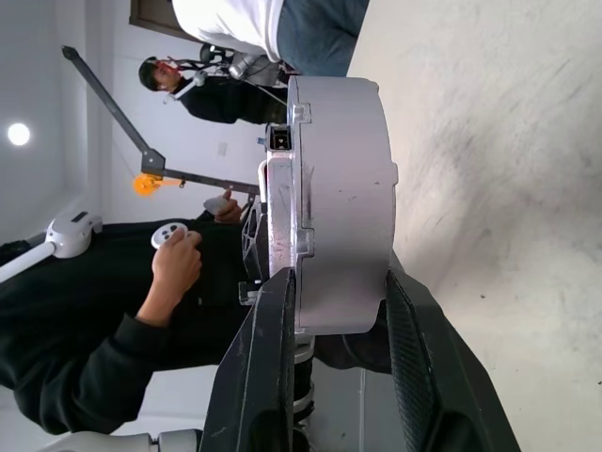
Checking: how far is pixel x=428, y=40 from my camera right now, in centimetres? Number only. 36
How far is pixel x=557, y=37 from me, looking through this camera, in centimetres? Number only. 22
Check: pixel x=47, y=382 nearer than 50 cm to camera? No.
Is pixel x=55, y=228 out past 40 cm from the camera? Yes.
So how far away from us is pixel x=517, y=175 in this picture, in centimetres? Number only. 23
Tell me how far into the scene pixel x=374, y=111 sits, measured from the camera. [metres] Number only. 0.10
